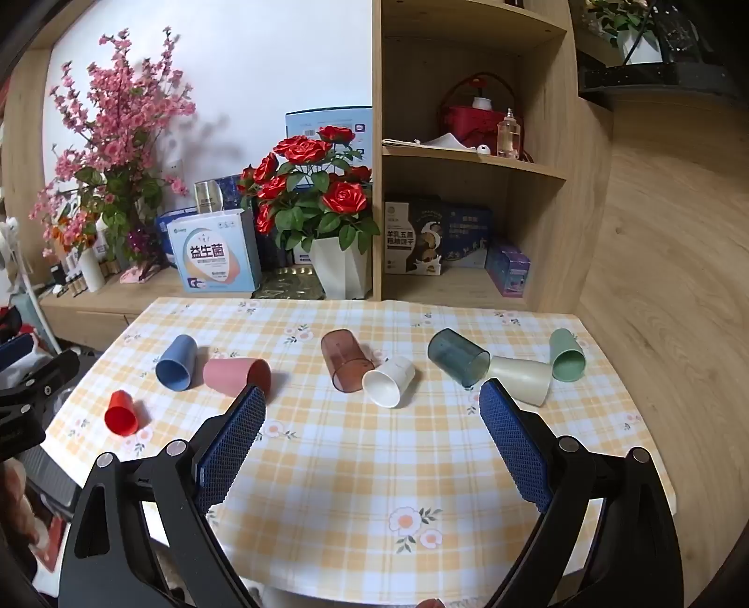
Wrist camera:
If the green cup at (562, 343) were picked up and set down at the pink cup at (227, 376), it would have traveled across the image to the left.
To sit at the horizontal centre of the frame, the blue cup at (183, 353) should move right.
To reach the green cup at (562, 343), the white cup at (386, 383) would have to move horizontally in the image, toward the right.
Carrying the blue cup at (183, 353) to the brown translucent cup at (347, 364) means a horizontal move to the right in the frame.
